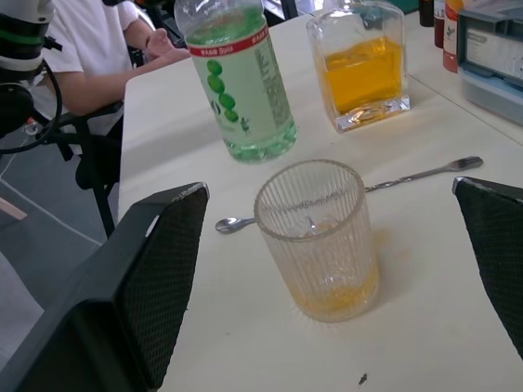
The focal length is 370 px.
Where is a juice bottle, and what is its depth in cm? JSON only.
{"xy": [219, 18], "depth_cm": 30.2}
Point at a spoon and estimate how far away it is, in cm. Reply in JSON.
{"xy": [229, 225], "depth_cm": 33.4}
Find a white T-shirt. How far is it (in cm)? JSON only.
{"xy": [87, 27], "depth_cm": 95.1}
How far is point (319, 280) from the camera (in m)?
0.22
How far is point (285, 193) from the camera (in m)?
0.24
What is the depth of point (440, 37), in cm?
49.7
